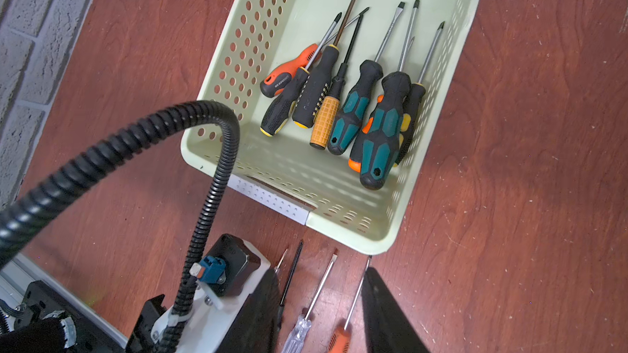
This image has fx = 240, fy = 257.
The orange-handled screwdriver at (x=339, y=341): lateral and vertical shift needed to align the TCP in inches? Answer in JSON. Positive means right and down.
Answer:
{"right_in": 0.5, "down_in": 6.8}
How far apart are the fingertips and the long-shafted screwdriver at (x=349, y=117) in inches? Answer in JSON.
Answer:
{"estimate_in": 6.8}
Measured only along the gripper's pointing direction, how far away from the fingertips is the orange-handled screwdriver at (x=339, y=341) in inches? Answer in JSON.
Answer:
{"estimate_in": 2.6}
